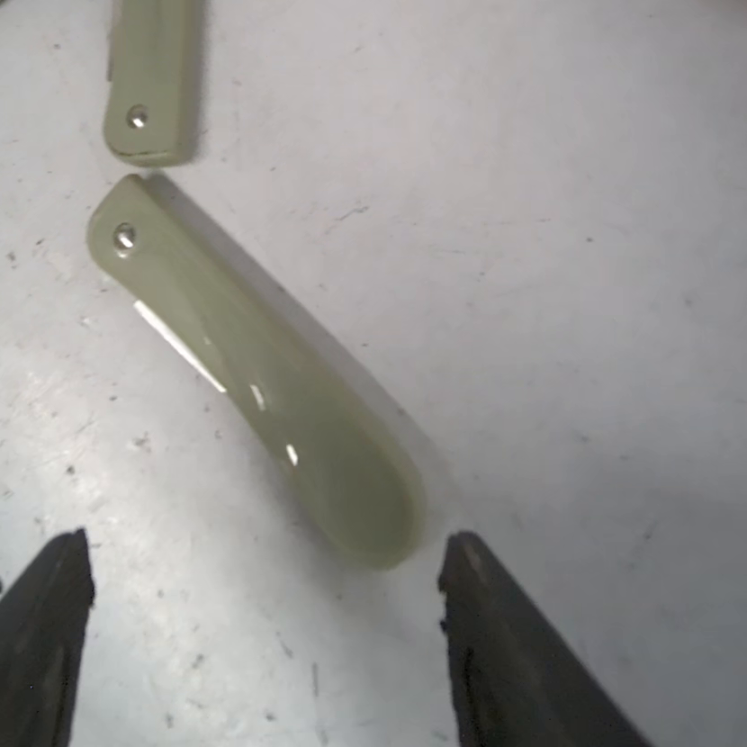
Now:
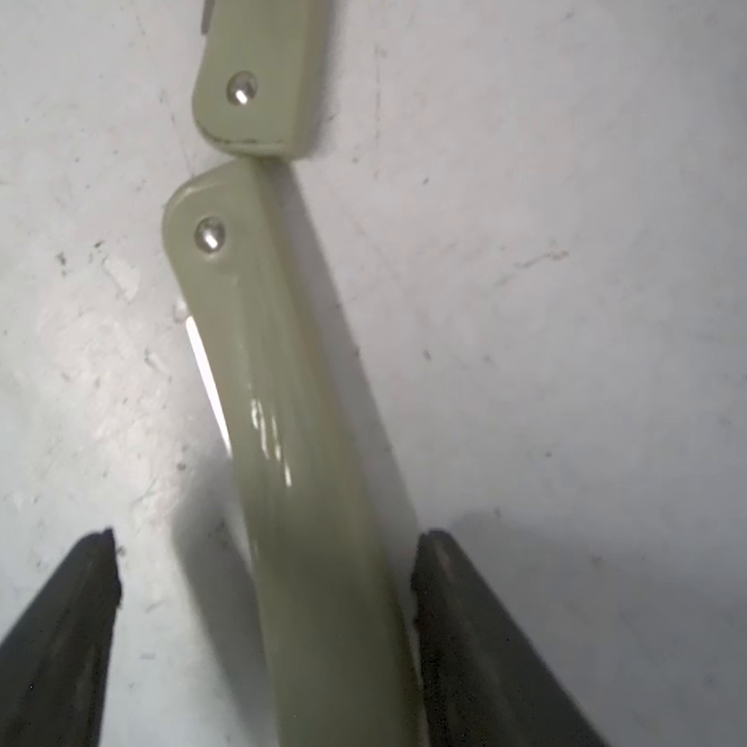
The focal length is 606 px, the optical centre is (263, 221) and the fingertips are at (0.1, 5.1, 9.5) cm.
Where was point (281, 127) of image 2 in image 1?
[167, 141]
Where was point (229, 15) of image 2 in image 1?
[126, 65]
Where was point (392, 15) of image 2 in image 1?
[243, 57]
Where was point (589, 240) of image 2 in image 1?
[380, 197]
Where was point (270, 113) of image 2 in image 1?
[159, 132]
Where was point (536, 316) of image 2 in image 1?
[351, 252]
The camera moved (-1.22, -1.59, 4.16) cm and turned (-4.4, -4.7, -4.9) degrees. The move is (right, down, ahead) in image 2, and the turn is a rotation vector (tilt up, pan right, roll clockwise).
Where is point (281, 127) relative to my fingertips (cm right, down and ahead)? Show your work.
Same point in image 1: (167, 141)
Lens distortion: small
Corrected for the turn = (167, 141) rotated by (4.4, 4.7, 4.9) degrees = (226, 88)
Shift in x = 226 - 281 = -55 px
Pixels from centre = 226 - 263 = -37 px
Depth = (focal length × move right - pixels from centre × move ahead) / shift = (606 × (-1.22) - (-37) × 4.16) / (-55) = (-739.32 - (-153.92)) / (-55) = -585.4 / (-55) = 10.6 cm
Right of the camera = (x - centre x) × depth / focal length = (281 - 263) × 10.6 / 606 = 0.3 cm
Down from the camera = (y - centre y) × depth / focal length = (127 - 221) × 10.6 / 606 = -1.6 cm
From the fingertips = (right, down, depth) - fingertips = (0.3, -1.6, 10.6) - (0.1, 5.1, 9.5) = (0.2, -6.7, 1.1) cm
Between the fingers? no
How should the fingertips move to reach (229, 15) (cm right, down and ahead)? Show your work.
Same point in image 1: (126, 65)
Lens distortion: small
Corrected for the turn = (126, 65) rotated by (4.4, 4.7, 4.9) degrees = (191, 8)
Shift in x = 191 - 229 = -38 px
Pixels from centre = 191 - 263 = -72 px
Depth = (focal length × move right - pixels from centre × move ahead) / shift = (606 × (-1.22) - (-72) × 4.16) / (-38) = (-739.32 - (-299.52)) / (-38) = -439.8 / (-38) = 11.6 cm
Right of the camera ≈ -0.6 cm
Down from the camera ≈ -3.7 cm
From the fingertips = (right, down, depth) - fingertips = (-0.6, -3.7, 11.6) - (0.1, 5.1, 9.5) = (-0.7, -8.8, 2.1) cm
Between the fingers? no
